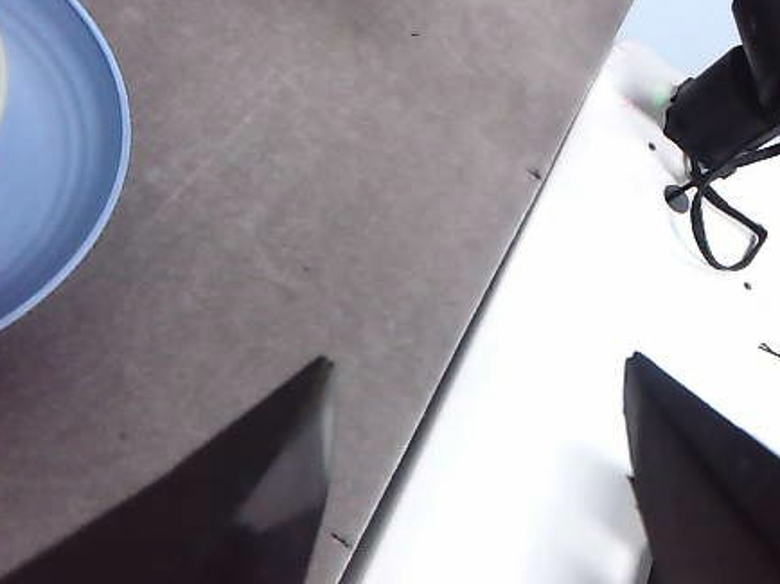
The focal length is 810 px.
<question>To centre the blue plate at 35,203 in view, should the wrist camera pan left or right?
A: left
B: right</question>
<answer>A</answer>
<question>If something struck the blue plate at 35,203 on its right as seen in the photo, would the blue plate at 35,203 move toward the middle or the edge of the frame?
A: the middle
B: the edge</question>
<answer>B</answer>
